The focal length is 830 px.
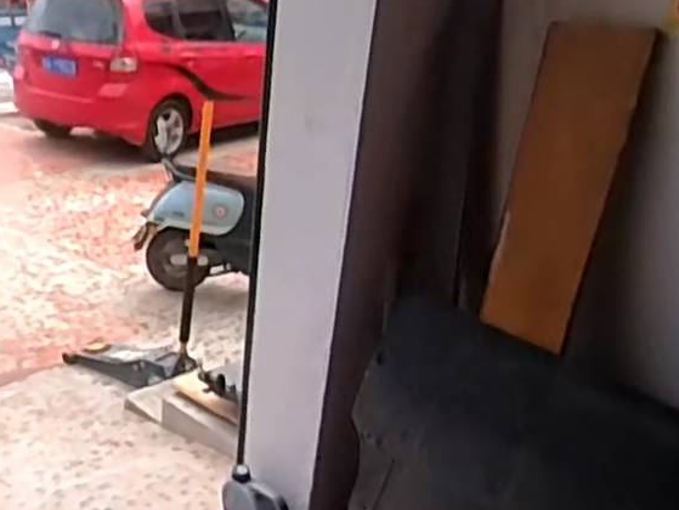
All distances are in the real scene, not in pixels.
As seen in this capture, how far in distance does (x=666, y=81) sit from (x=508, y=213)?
37.7 centimetres

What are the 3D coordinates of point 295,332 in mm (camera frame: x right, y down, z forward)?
(-117, 201, 2107)

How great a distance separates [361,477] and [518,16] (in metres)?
1.079

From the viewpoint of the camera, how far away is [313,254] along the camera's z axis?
201.3 cm

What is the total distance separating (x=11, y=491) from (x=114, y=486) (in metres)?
0.349

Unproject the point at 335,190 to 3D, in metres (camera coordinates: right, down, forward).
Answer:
(-0.019, -0.135, 1.914)

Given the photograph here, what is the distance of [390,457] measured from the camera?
6.319 feet

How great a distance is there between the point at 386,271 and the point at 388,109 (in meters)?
0.365

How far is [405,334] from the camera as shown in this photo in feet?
6.513

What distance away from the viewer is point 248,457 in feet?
7.528

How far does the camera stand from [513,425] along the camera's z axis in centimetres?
181.8

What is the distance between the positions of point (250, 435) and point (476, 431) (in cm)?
70.4

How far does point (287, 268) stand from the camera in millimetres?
2078

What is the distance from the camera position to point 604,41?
1.679 metres

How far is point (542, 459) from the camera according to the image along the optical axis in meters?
1.796

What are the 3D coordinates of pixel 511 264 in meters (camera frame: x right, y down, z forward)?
(0.354, 0.032, 1.869)

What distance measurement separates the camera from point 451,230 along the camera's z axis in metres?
1.993
